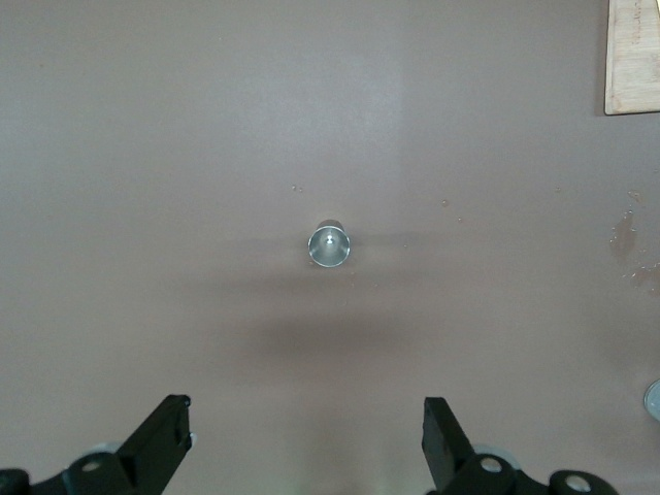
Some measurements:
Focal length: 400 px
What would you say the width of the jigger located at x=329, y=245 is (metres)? 0.052
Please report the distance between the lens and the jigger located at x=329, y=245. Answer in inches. 20.0
